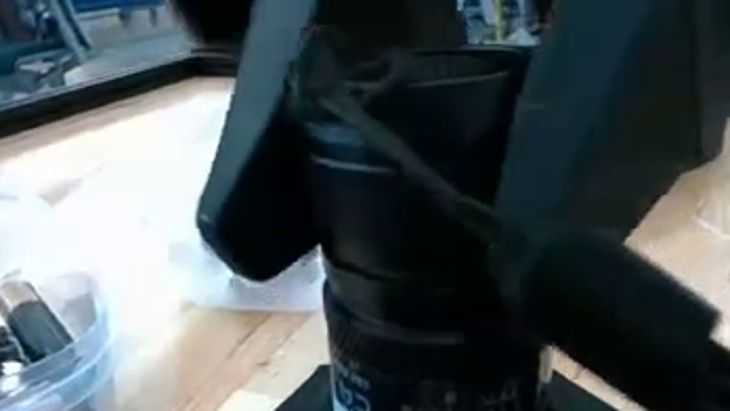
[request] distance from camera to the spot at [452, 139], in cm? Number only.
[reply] 6
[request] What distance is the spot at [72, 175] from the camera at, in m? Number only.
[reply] 0.40
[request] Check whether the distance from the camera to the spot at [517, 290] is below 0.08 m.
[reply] Yes.
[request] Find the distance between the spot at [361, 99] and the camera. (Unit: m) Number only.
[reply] 0.07
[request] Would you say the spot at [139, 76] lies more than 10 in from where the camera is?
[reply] Yes.
